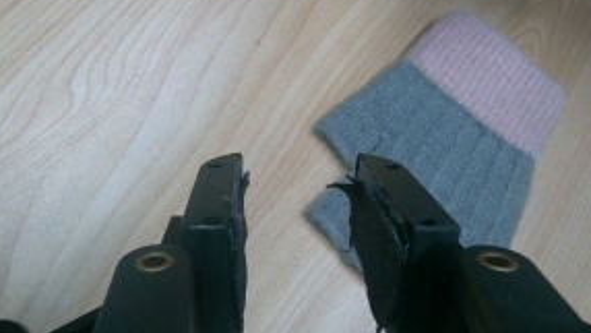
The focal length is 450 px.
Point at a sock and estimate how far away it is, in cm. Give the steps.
Pixel: (459, 112)
Edges: (383, 73), (532, 172)
Size in pixels = √((532 − 383)² + (172 − 73)²) = 179 px
True size ≈ 8.9 cm
Distance from the camera = focal length × true size / size in pixels = 450 × 8.9 / 179 = 22.4 cm
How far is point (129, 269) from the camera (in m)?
0.074
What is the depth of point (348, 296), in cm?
19.9
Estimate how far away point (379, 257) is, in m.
0.094
